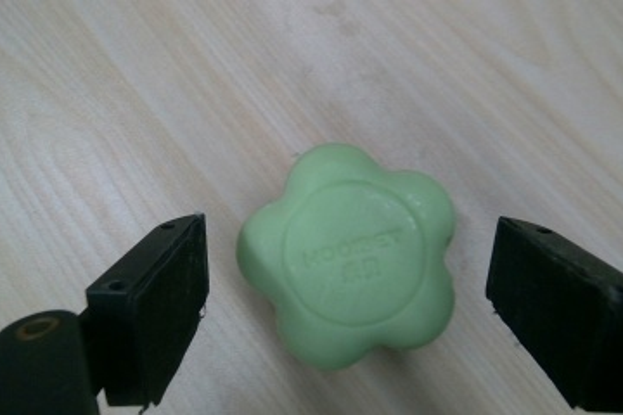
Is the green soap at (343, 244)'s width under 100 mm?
Yes.
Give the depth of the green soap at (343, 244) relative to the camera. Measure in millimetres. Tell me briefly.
In camera coordinates, the green soap at (343, 244) has a depth of 101 mm.
